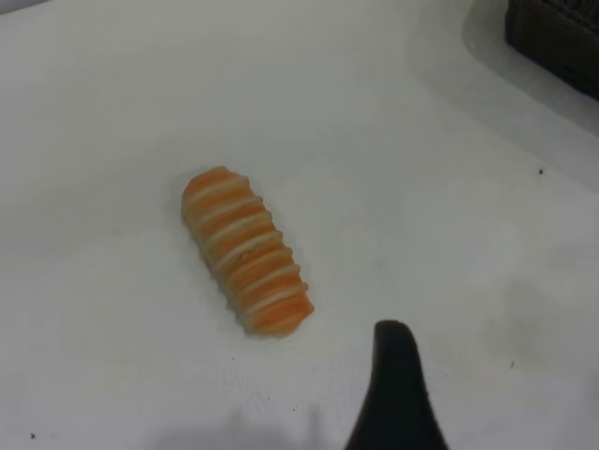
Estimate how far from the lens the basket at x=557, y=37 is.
about 53.5 centimetres
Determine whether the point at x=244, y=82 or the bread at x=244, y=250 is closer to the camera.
the bread at x=244, y=250
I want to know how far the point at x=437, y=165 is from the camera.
about 52.7 centimetres
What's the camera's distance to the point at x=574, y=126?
about 55.5 centimetres
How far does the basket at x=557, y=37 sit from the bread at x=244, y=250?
about 35.3 centimetres
